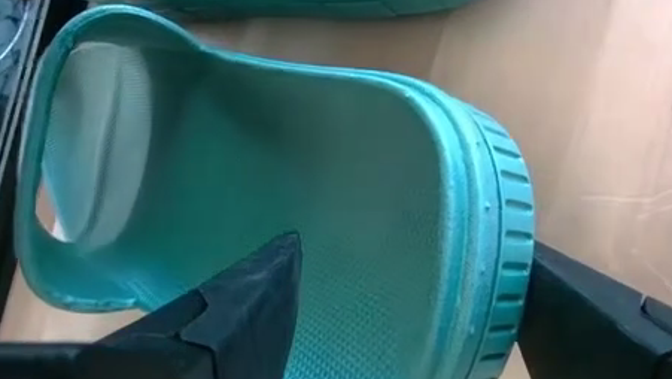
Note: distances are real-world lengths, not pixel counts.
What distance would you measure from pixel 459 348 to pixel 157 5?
186mm

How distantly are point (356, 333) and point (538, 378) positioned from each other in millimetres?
45

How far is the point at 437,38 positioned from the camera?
150mm

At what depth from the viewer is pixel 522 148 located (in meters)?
0.130

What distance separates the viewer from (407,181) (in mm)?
117

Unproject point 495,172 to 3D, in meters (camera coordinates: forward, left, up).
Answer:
(0.095, -0.032, 0.003)

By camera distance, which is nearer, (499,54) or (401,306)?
(401,306)

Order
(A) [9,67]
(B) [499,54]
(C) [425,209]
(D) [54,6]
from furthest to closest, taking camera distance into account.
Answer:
(A) [9,67], (D) [54,6], (B) [499,54], (C) [425,209]

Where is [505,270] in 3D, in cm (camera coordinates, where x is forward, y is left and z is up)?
(9.0, -3.2, -1.5)

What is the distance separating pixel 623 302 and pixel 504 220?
26 mm

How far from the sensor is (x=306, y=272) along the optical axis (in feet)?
0.293

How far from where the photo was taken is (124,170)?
0.598ft

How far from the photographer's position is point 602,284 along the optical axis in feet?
0.252

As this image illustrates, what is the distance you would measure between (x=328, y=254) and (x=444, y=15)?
0.271ft

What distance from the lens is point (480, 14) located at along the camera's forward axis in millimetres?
142

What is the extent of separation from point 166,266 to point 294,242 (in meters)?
0.089

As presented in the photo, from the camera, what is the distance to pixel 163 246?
0.574 feet

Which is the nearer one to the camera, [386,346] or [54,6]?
[386,346]

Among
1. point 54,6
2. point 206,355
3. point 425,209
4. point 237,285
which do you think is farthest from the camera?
point 54,6

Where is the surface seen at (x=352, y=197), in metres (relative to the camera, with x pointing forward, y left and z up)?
(0.130, -0.005, -0.002)

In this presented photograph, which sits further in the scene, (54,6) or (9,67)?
(9,67)

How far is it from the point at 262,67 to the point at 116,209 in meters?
0.079

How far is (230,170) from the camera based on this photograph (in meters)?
0.165
